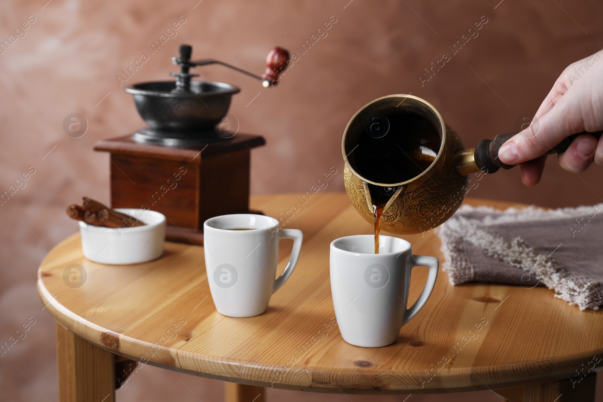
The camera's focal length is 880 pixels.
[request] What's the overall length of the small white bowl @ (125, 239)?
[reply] 7.2 centimeters
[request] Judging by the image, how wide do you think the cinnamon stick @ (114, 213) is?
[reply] 1.5 centimeters
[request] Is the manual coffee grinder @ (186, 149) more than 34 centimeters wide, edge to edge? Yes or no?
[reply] no
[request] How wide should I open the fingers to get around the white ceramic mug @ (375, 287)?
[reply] 7.6 centimeters
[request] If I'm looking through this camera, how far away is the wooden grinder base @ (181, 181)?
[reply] 80.6 centimeters
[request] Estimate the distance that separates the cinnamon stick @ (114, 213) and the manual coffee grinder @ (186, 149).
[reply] 9.1 centimeters
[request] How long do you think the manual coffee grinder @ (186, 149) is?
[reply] 20.3 centimeters
